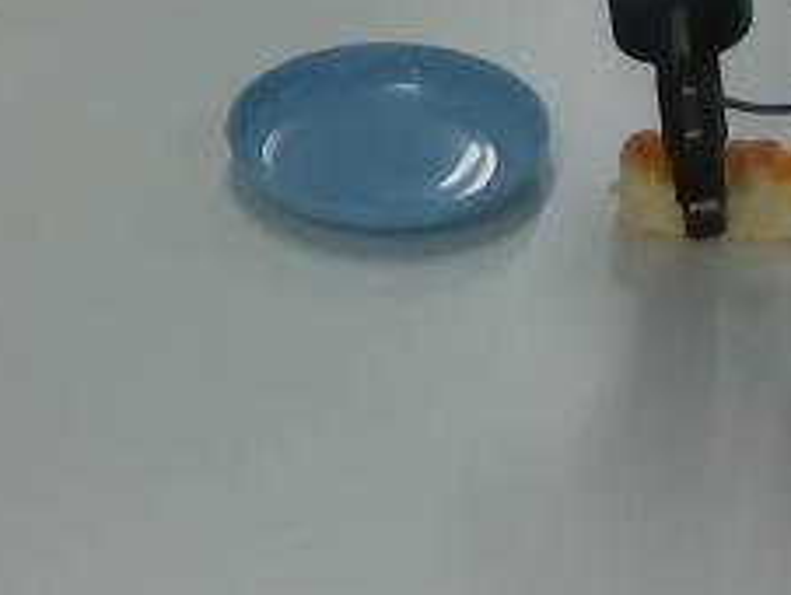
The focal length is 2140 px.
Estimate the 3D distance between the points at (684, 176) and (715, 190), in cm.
2.2
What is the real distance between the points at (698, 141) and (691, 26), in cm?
6.2
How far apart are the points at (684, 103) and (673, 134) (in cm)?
2.3
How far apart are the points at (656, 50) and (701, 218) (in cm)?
11.6
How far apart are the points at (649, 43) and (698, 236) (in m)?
0.134
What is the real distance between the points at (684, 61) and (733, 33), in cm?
2.9
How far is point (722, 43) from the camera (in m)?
1.143
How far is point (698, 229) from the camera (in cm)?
121.6
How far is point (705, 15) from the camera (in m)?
1.129
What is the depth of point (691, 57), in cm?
114.4
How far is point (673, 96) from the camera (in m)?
1.160
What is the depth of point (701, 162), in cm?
115.8
